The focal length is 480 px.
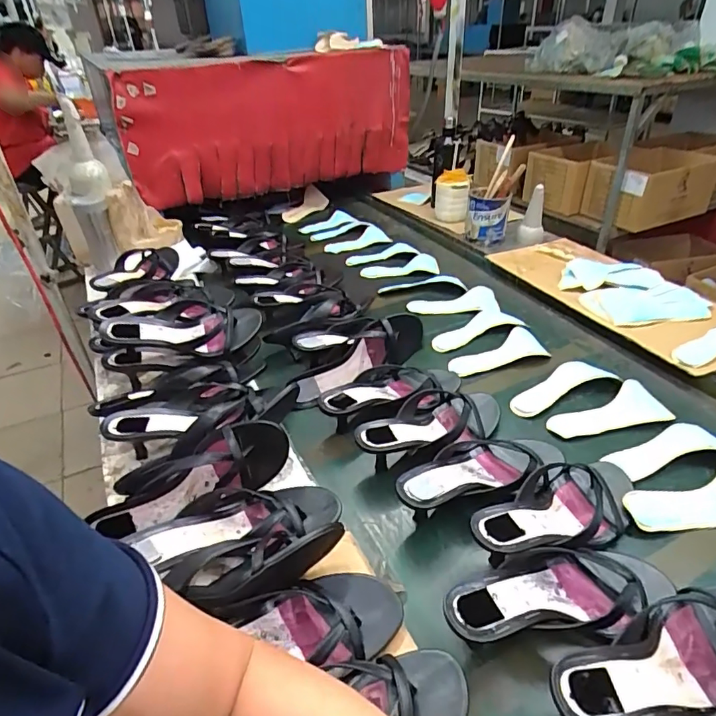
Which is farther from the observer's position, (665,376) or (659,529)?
(665,376)

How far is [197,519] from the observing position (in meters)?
0.518

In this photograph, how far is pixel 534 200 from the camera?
1204mm

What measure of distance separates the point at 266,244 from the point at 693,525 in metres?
1.039

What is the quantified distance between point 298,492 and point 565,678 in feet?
1.012

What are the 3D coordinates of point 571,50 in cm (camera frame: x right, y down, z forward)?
(104.4, -150.6, 236.5)

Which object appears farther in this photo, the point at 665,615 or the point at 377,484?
the point at 377,484

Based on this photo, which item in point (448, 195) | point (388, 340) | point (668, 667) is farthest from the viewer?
point (448, 195)

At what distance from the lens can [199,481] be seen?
0.557m

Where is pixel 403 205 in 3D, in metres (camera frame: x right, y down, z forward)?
(0.148, -0.499, 1.581)

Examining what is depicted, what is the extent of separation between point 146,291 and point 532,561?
770 millimetres

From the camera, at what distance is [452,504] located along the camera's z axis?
1.900 feet

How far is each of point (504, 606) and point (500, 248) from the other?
97.2 cm

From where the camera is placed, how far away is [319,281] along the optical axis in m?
1.048

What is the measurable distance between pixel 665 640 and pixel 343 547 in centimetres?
30.6

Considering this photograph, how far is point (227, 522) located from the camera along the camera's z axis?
53.5 cm

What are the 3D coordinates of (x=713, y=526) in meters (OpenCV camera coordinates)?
(0.405, 0.191, 0.552)

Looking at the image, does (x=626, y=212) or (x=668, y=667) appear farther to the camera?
(x=626, y=212)

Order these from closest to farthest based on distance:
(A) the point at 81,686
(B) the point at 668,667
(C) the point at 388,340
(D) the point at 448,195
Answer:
(A) the point at 81,686
(B) the point at 668,667
(C) the point at 388,340
(D) the point at 448,195

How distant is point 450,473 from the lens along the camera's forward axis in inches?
22.77

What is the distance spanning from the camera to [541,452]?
0.637 m

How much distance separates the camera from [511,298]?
1063mm

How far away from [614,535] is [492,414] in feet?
0.716
